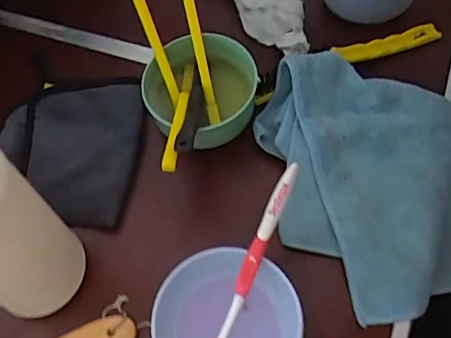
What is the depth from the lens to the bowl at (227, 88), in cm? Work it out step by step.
Edges: (140, 84), (258, 83)
Physical span parallel to the image plane ≈ 12.2 cm
Span in pixels = sqrt((258 - 140)^2 + (84 - 83)^2) = 118 px
Focal length ≈ 490 px
Depth = focal length * physical span / span in pixels = 490 * 12.2 / 118 = 50.7 cm
